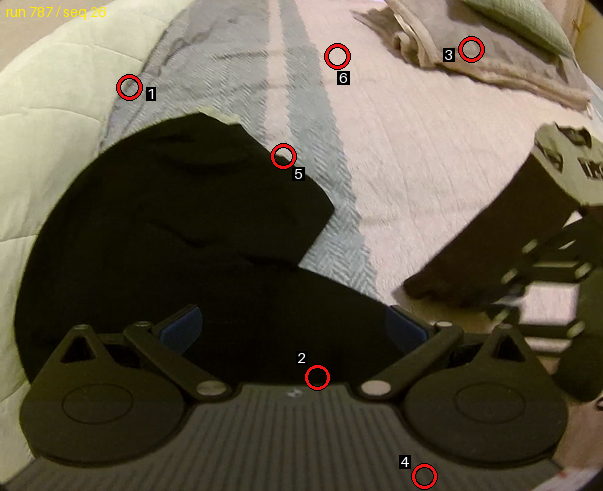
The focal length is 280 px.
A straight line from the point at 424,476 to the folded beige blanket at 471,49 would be 70.7 centimetres long.
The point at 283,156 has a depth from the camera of 33.9 centimetres.
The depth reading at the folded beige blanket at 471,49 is 41.2 centimetres.
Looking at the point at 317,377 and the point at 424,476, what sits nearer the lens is the point at 424,476.
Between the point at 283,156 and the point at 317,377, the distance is 25.5 centimetres.
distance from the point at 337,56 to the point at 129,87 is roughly 44.5 centimetres
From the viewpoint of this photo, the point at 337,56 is 49.5 centimetres away.
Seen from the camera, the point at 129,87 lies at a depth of 44.0 centimetres.
